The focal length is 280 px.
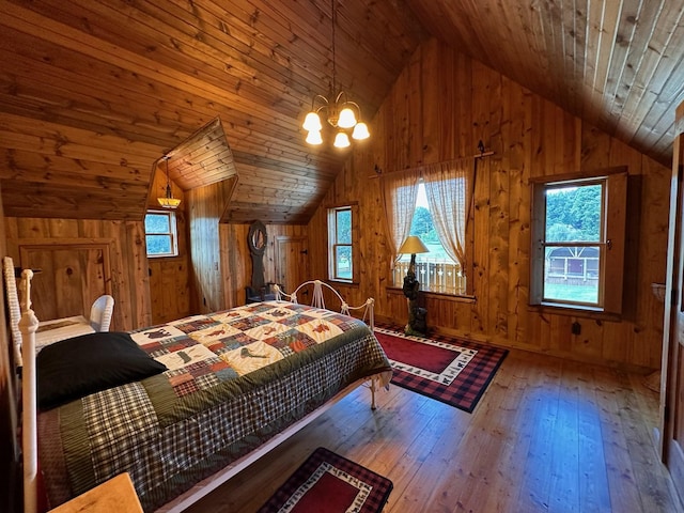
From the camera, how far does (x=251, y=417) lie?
4.66 feet

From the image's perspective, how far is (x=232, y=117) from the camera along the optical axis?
125 inches

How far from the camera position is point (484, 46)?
2.91 m

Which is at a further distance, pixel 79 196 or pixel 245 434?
pixel 79 196

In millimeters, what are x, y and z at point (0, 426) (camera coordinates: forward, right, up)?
(1278, -1542, -770)

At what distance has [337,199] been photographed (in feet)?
16.3

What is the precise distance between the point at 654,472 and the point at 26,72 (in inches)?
192

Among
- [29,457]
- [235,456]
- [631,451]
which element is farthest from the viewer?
[631,451]

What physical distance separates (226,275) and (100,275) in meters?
1.48

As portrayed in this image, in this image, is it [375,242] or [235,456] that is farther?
[375,242]

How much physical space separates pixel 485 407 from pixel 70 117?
4.24m

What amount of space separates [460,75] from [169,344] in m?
4.26

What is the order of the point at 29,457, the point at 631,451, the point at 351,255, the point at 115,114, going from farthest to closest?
the point at 351,255 → the point at 115,114 → the point at 631,451 → the point at 29,457

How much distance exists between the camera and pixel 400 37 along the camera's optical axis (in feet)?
11.6

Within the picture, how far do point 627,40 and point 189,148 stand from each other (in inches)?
171

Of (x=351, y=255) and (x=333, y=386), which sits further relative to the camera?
(x=351, y=255)

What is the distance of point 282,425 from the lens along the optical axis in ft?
5.11

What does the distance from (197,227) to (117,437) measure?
431 cm

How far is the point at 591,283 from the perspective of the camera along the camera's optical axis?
309 centimetres

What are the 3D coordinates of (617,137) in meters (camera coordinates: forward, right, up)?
(2.73, 2.65, 1.15)

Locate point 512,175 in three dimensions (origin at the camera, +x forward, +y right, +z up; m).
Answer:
(3.34, 2.01, 0.95)

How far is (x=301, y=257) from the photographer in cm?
545

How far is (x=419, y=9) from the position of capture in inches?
125
